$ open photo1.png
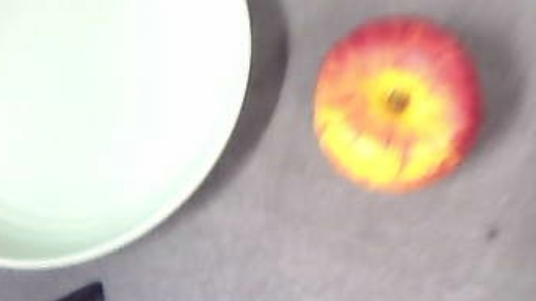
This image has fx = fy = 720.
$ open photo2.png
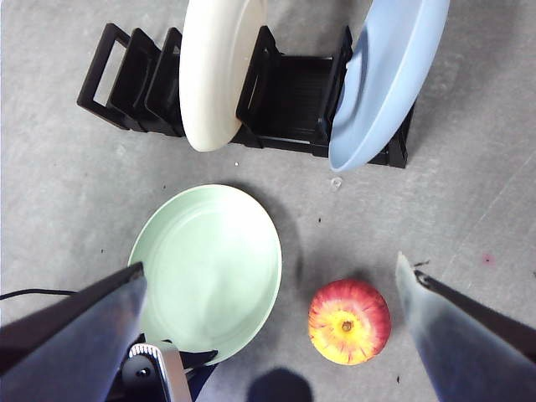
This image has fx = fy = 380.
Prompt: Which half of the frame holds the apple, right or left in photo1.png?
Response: right

